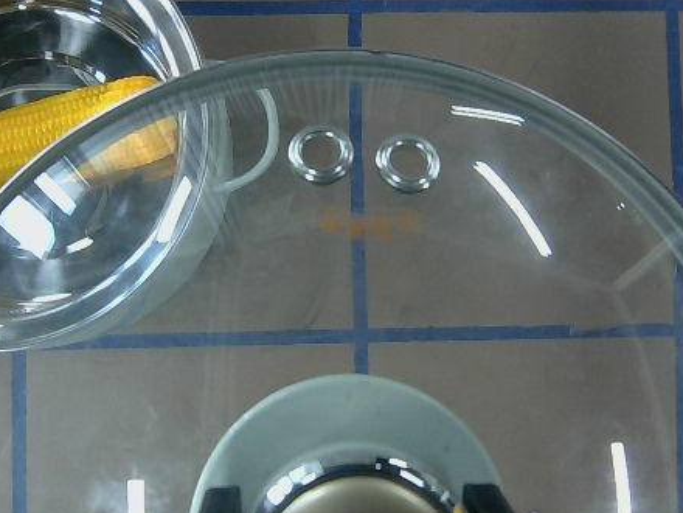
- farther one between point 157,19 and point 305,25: Point 305,25
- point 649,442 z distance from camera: 0.464 m
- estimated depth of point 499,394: 0.515 m
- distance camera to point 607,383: 0.478 m
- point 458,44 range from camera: 0.527 m
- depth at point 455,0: 0.527 m
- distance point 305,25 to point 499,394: 0.298 m
